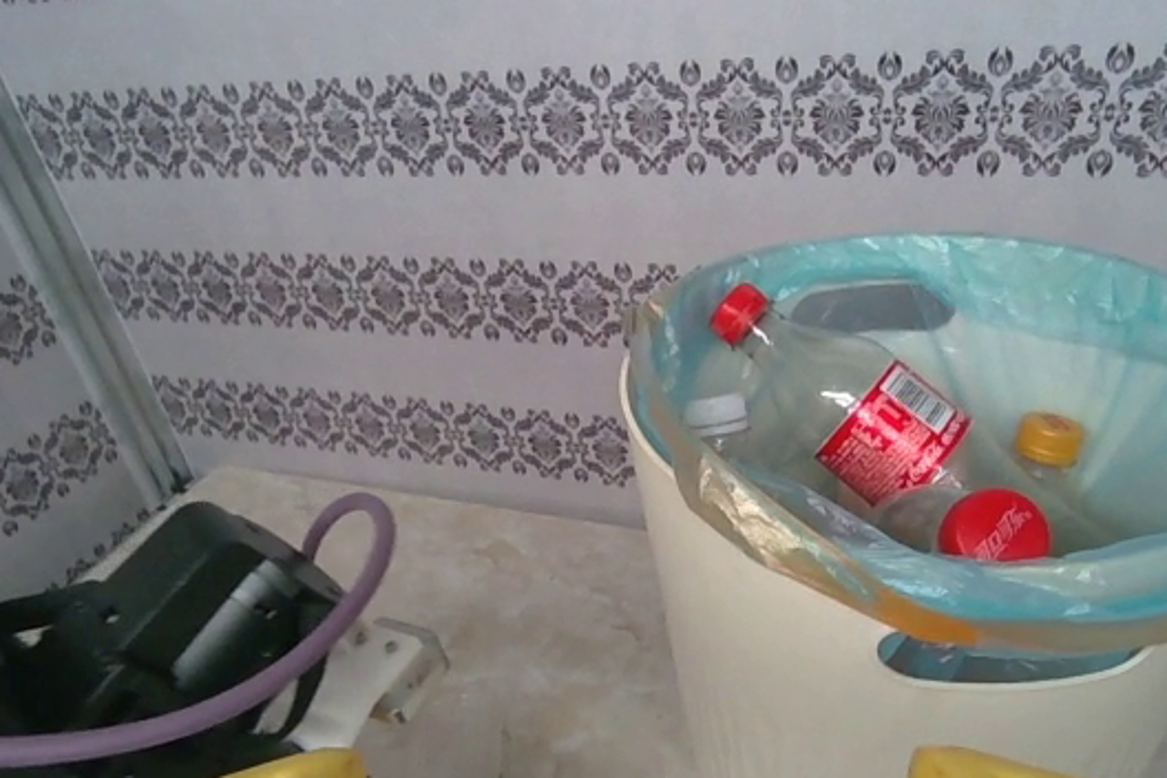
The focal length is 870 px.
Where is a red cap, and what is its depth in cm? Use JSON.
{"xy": [995, 524], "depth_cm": 25.9}
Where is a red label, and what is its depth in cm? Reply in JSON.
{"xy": [887, 427], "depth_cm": 39.5}
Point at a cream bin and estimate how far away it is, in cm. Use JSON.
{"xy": [852, 697], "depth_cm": 30.5}
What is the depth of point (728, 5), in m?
0.51
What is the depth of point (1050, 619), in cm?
23.9
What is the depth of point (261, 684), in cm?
27.3
